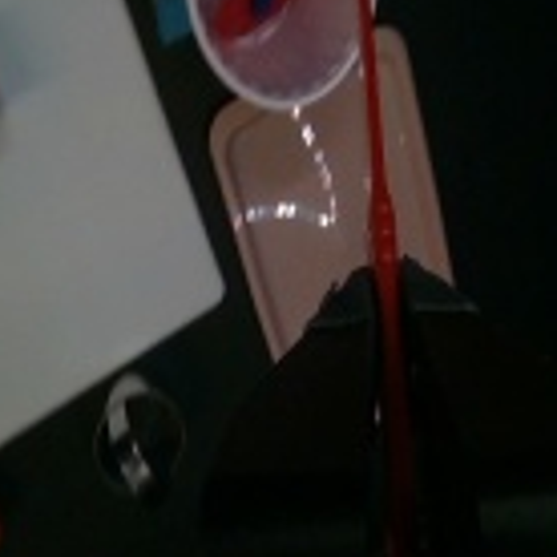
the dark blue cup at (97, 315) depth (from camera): dark blue cup not found
